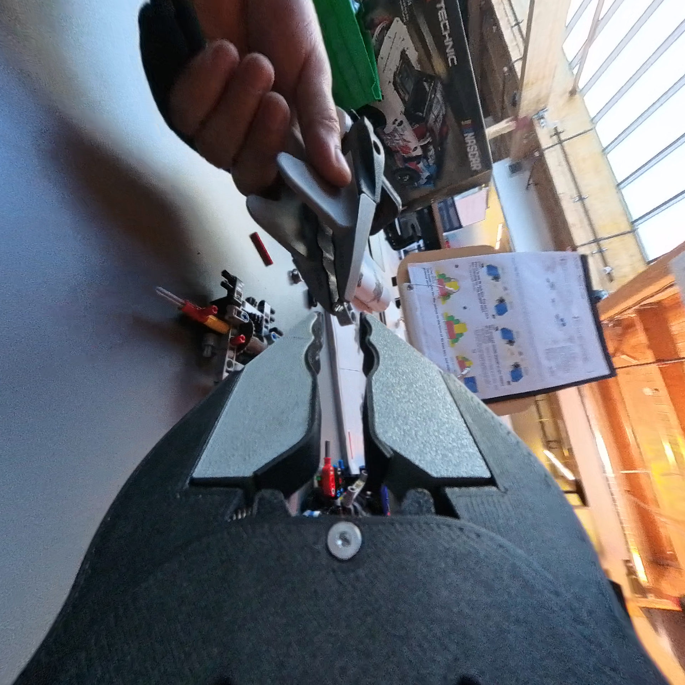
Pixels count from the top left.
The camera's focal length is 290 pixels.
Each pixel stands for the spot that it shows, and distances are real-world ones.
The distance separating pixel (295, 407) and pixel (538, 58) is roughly 738.5 cm.
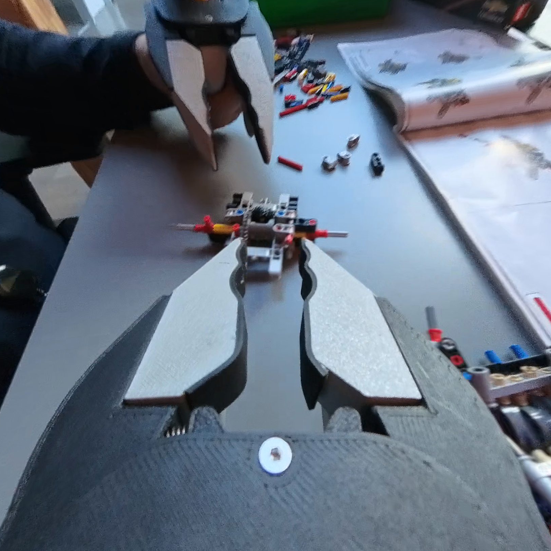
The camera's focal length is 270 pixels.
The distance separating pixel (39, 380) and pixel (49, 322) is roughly 4.3 cm.
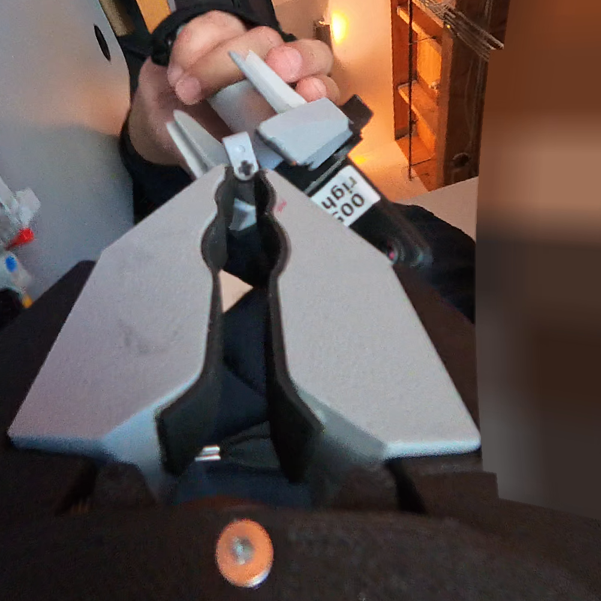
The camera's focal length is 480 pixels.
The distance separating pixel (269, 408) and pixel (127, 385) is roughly 2.5 cm.
